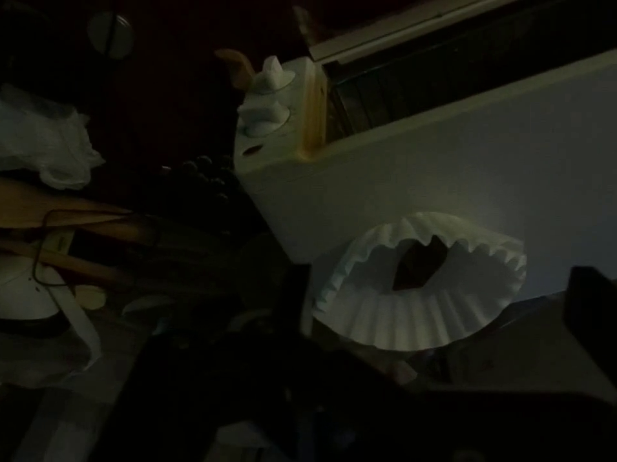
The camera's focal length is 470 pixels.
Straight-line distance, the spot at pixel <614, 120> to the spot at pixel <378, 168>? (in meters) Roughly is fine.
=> 0.16 meters or so.
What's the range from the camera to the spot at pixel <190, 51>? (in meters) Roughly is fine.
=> Looks like 0.49 meters.
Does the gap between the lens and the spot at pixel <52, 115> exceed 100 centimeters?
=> no
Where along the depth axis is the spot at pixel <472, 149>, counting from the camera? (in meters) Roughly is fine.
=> About 0.32 meters from the camera.
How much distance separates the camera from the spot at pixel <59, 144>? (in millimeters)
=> It's roughly 548 millimeters from the lens.
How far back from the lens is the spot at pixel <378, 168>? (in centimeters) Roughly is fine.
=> 34 centimeters or so.
